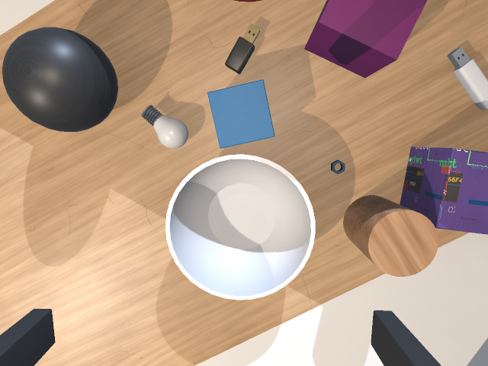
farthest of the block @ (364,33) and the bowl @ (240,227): bowl
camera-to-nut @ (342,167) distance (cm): 23.7
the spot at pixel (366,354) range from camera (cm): 26.2
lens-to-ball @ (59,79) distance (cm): 17.5
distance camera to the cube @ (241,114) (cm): 19.9
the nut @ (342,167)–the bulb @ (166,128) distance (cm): 13.7
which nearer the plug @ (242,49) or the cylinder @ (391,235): cylinder
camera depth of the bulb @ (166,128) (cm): 21.8
